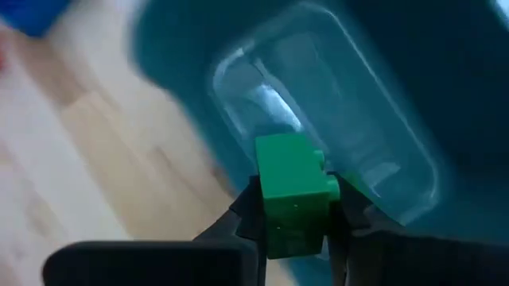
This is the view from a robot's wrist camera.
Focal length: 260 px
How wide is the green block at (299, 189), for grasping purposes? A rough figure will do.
About 2 centimeters across.

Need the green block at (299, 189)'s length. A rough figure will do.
I make the green block at (299, 189) about 4 centimeters.

